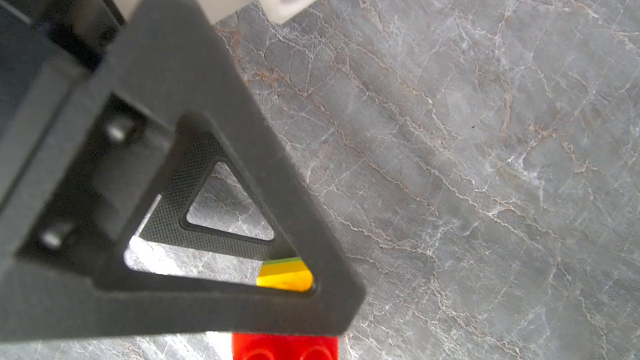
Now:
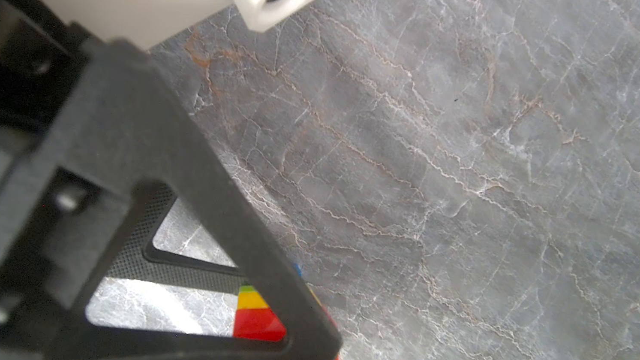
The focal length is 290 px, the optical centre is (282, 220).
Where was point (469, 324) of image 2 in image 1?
[476, 338]
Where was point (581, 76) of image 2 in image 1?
[595, 110]
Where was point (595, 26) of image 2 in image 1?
[610, 64]
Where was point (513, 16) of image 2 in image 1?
[531, 52]
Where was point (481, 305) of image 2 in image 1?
[489, 320]
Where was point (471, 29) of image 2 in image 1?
[490, 62]
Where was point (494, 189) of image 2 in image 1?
[506, 212]
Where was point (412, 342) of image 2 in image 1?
[421, 351]
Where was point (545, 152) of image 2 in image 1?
[557, 179]
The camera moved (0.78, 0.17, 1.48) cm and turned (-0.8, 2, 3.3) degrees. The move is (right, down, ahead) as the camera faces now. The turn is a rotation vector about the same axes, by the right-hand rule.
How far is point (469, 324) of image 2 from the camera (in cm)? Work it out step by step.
In image 1: (476, 338)
Lens distortion: small, but non-square pixels can throw off triangulation
Depth: about 17.8 cm
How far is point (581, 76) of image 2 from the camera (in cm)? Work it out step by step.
In image 1: (595, 110)
Lens distortion: small, but non-square pixels can throw off triangulation
Depth: about 16.7 cm
